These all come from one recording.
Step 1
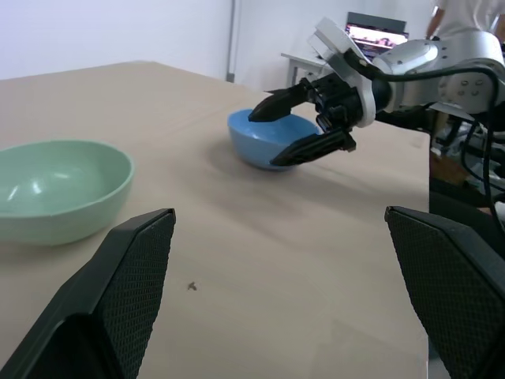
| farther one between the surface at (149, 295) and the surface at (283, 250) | The surface at (283, 250). |
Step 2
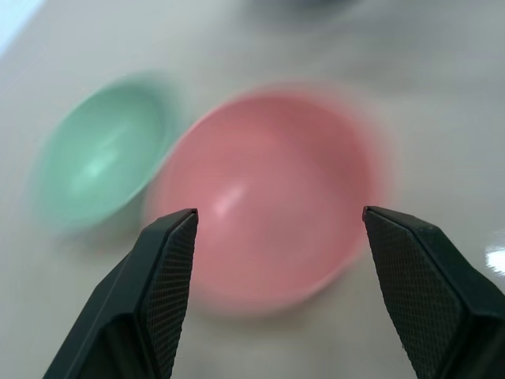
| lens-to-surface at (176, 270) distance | 78 mm. |
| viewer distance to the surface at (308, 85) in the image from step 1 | 360 mm. |
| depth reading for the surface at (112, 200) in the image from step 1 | 264 mm. |
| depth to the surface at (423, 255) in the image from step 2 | 69 mm. |
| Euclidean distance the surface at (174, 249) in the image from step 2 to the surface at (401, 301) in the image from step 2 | 59 mm. |
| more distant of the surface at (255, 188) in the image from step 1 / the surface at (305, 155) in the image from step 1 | The surface at (255, 188) in the image from step 1. |
